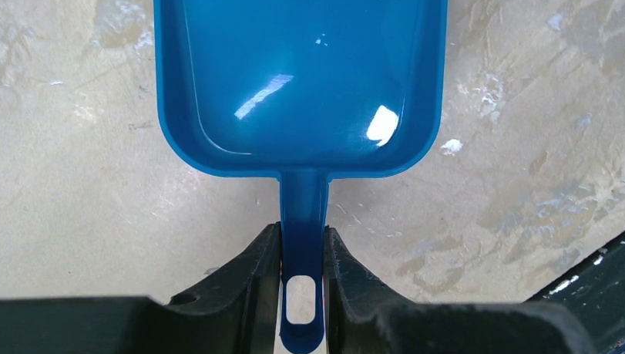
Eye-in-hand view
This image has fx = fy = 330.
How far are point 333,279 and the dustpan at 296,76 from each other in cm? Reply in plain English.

roughly 9.8 cm

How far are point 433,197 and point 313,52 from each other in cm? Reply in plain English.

roughly 10.0 cm

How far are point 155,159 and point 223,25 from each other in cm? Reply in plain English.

roughly 7.8 cm

